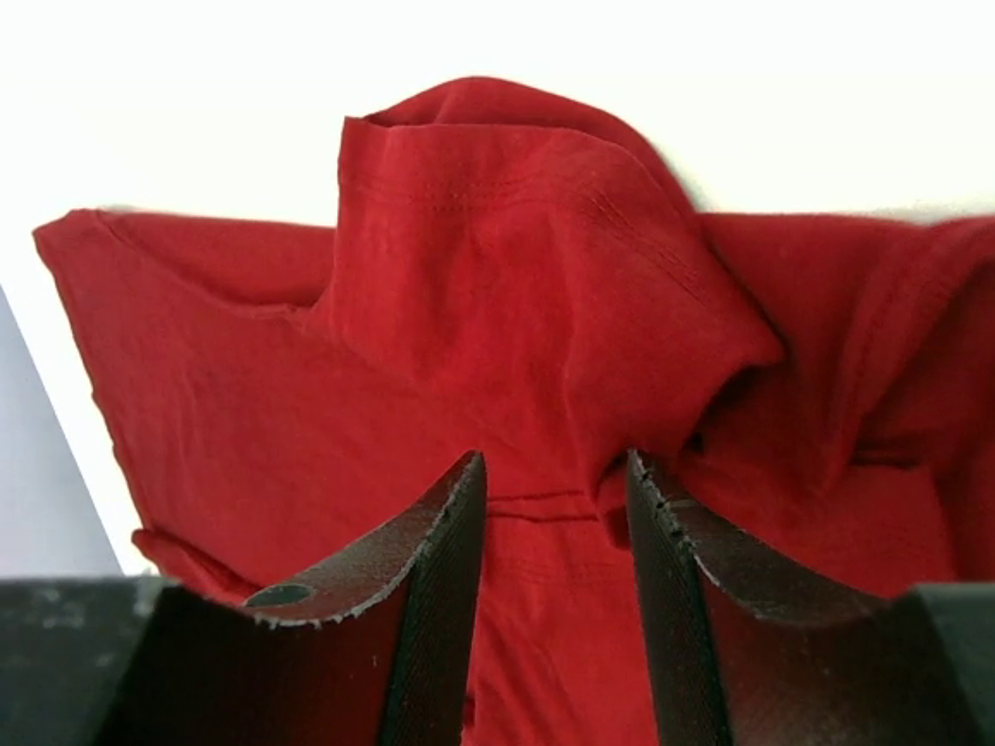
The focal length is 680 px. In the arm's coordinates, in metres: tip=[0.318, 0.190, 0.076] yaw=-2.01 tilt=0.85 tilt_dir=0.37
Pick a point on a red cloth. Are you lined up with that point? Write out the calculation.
Red cloth: pixel (882, 385)
Spot straight below the gripper: (620, 423)
Error right in the picture ≈ 0.053 m
Error up in the picture ≈ 0.017 m
Picture right, in the arm's axes = (cos(yaw), sin(yaw)) = (cos(-2.01), sin(-2.01)) = (-0.425, -0.905)
Picture up, in the arm's axes = (-sin(yaw), cos(yaw)) = (0.905, -0.425)
Move = error right × picture right + error up × picture up = 0.053 × (-0.425, -0.905) + 0.017 × (0.905, -0.425) = (-0.007, -0.055) m
Goal = tip + move = (0.318, 0.190) + (-0.007, -0.055) = (0.311, 0.135) m
Length of the move = √((-0.007)² + (-0.055)²) = 0.055 m
Lined up (within 0.02 m)? 0.055 ≥ 0.02, so no
